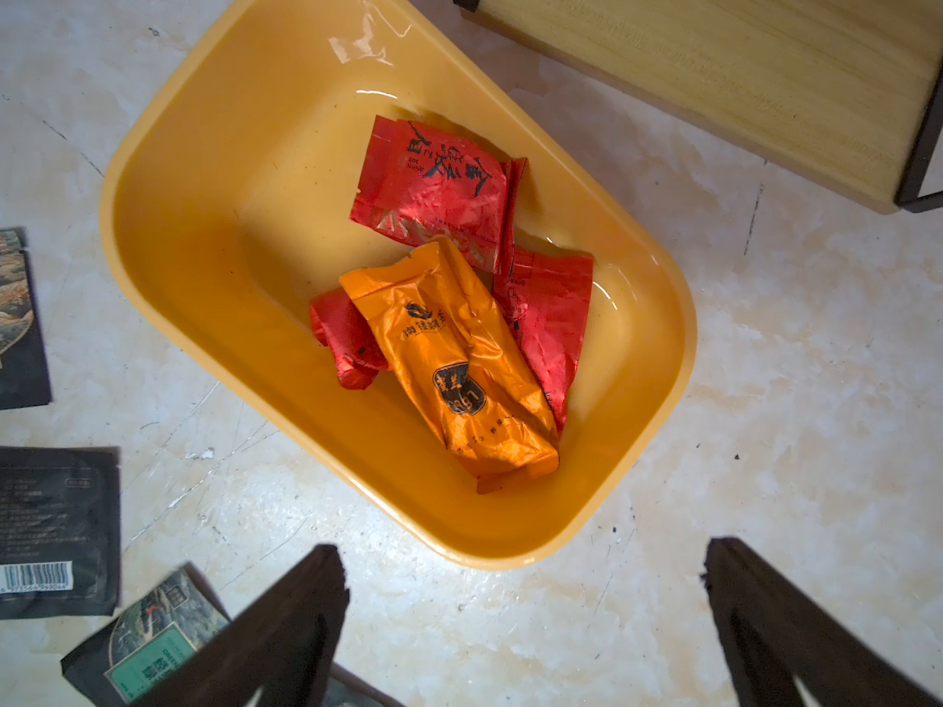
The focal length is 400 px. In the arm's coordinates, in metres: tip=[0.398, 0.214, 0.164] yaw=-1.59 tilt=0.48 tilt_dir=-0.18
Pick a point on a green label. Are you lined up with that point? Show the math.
Green label: at (168, 651)
Where the gripper would land: (503, 452)
Offset right in the image ~ -0.198 m
Offset up in the image ~ -0.116 m
Image right, in the arm's axes = (cos(yaw), sin(yaw)) = (cos(-1.59), sin(-1.59)) = (-0.019, -1.000)
Image up, in the arm's axes = (-sin(yaw), cos(yaw)) = (1.000, -0.019)
Move = offset right * image right + offset up * image up = -0.198 * (-0.019, -1.000) + (-0.116) * (1.000, -0.019) = (-0.112, 0.200) m
New position = tip + move = (0.398, 0.214) + (-0.112, 0.200) = (0.286, 0.414) m
Length of the move = sqrt((-0.112)**2 + 0.200**2) = 0.229 m
Lined up (within 0.02 m)? 0.229 >= 0.02, so no
